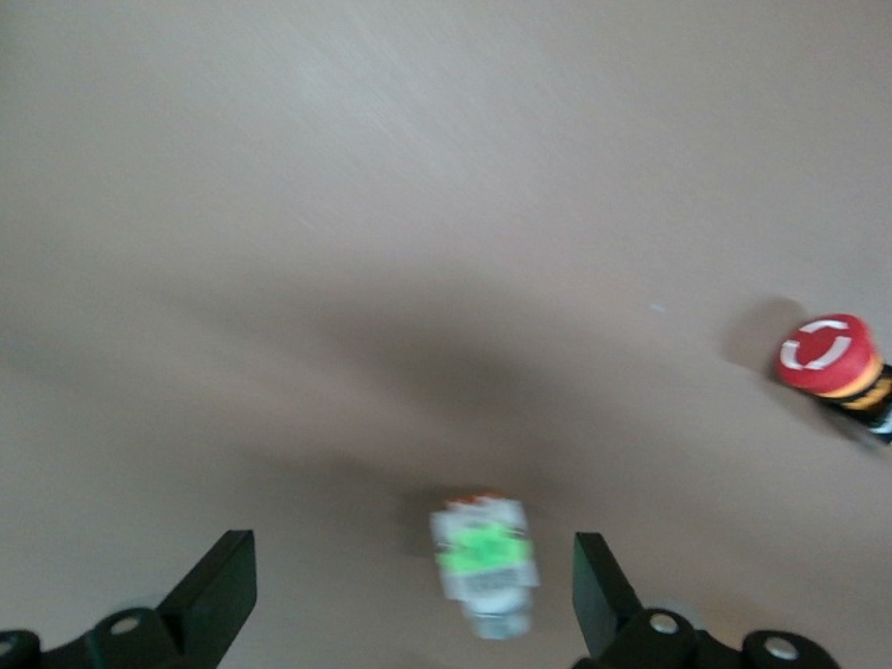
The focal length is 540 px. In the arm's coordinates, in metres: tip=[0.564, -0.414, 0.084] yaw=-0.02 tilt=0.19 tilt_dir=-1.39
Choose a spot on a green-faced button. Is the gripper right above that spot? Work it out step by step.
Green-faced button: at (481, 563)
Spot straight below the gripper: (420, 422)
Offset right in the image ≈ 0.026 m
Offset up in the image ≈ -0.063 m
Image right, in the arm's axes = (cos(yaw), sin(yaw)) = (cos(-0.02), sin(-0.02)) = (1.000, -0.020)
Image up, in the arm's axes = (-sin(yaw), cos(yaw)) = (0.020, 1.000)
Move = offset right × image right + offset up × image up = 0.026 × (1.000, -0.020) + (-0.063) × (0.020, 1.000) = (0.025, -0.064) m
Goal = tip + move = (0.564, -0.414) + (0.025, -0.064) = (0.589, -0.478) m
Length of the move = √(0.025² + (-0.064)²) = 0.069 m
Lined up (within 0.02 m)? 0.069 ≥ 0.02, so no
